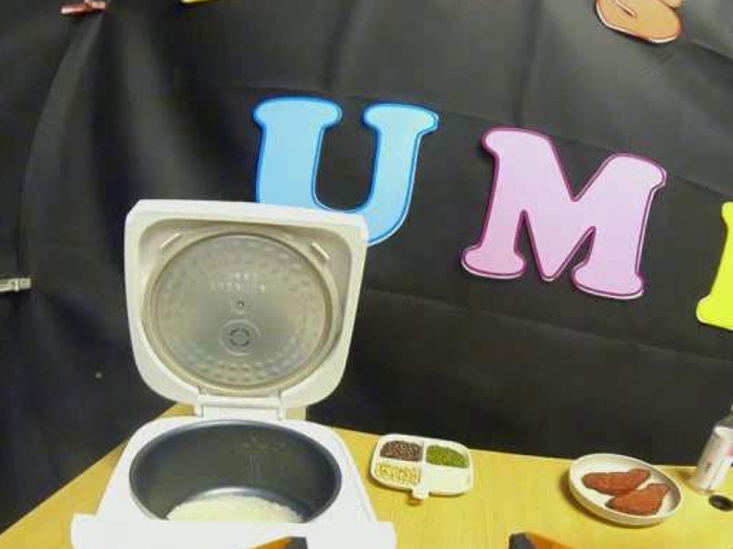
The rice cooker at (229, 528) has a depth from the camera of 249 mm.
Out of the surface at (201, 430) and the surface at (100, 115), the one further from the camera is the surface at (100, 115).
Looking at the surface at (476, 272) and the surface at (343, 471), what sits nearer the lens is the surface at (343, 471).
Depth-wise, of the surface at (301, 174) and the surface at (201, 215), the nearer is the surface at (201, 215).
